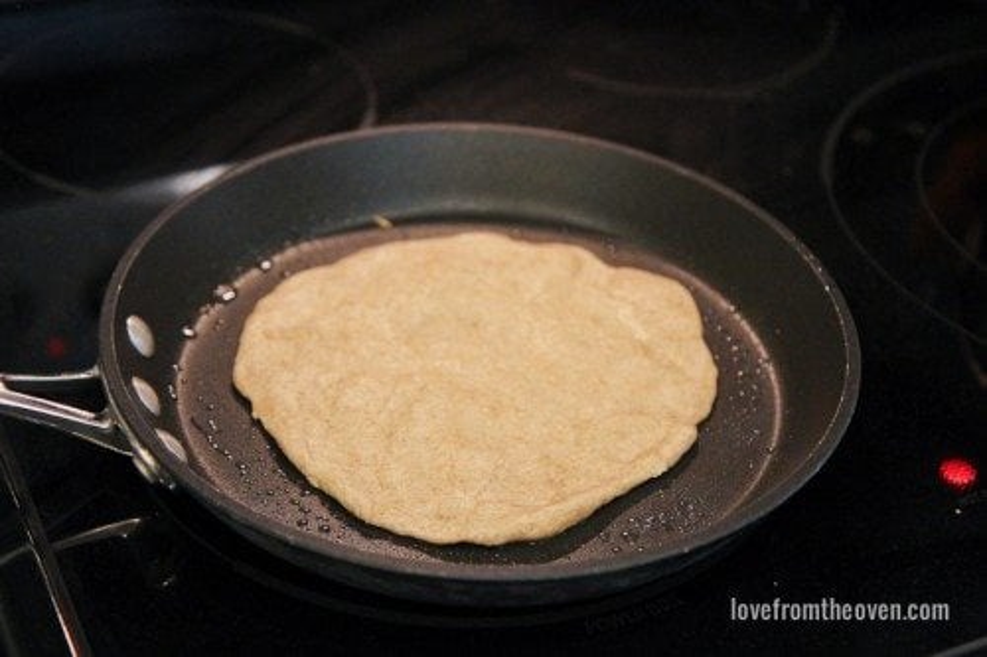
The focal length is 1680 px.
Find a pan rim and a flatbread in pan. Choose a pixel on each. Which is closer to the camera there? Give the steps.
Pan rim: pixel (460, 567), depth ≈ 53.4 cm
Flatbread in pan: pixel (476, 383), depth ≈ 64.3 cm
Comparison: 53.4 < 64.3
Answer: pan rim
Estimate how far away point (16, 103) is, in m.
0.776
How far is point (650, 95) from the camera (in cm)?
82.3
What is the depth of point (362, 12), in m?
0.847
